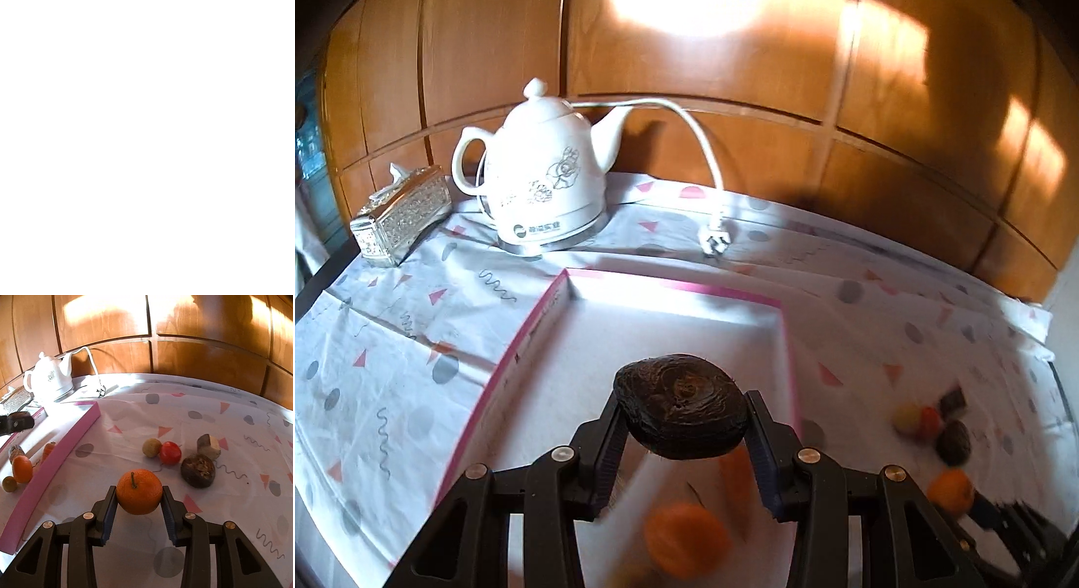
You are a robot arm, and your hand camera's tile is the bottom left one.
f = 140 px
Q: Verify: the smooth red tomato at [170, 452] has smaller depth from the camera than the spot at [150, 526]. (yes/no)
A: no
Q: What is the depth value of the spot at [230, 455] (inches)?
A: Maybe 7.4 inches.
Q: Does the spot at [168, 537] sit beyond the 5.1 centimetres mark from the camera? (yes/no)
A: yes
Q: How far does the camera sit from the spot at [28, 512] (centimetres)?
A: About 10.6 centimetres from the camera.
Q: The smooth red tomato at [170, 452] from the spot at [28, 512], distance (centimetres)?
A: Approximately 19.7 centimetres.
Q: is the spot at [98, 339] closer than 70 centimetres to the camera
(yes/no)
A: yes
